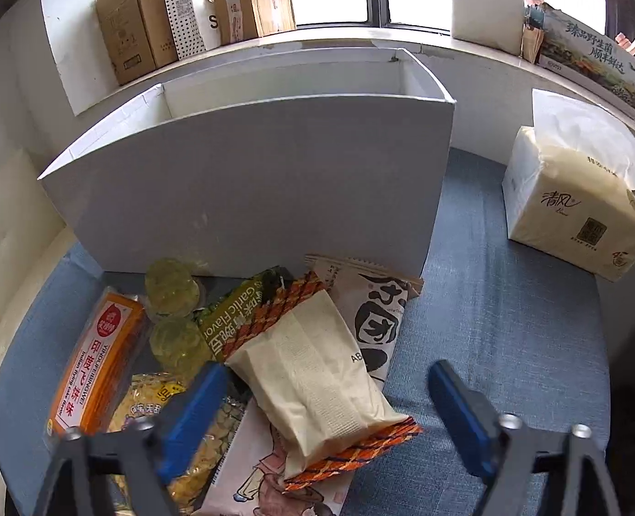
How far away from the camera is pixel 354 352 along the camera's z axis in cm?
10.9

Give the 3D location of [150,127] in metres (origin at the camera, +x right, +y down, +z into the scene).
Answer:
(-0.080, -0.065, 0.109)

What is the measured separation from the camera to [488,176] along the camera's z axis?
0.848ft

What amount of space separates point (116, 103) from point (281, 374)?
0.691m

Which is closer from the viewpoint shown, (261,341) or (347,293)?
(261,341)

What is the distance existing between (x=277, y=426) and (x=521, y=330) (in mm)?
160

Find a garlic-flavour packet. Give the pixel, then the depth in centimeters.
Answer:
(234, 314), 14.1 centimeters

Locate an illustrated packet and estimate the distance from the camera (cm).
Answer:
(275, 497), 8.5 cm

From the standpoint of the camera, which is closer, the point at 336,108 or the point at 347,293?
the point at 336,108

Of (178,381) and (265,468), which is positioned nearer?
(265,468)

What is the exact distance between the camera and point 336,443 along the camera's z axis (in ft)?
0.288

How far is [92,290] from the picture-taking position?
0.210m

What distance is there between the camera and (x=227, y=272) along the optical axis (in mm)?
192

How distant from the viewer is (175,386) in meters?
0.130

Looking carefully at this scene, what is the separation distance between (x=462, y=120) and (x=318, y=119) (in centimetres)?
25.8

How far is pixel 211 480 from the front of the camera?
0.094 metres

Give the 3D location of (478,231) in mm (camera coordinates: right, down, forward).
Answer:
(132, -25, 205)

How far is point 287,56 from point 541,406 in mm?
367

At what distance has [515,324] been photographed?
0.488 ft

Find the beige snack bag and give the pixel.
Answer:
(320, 378)
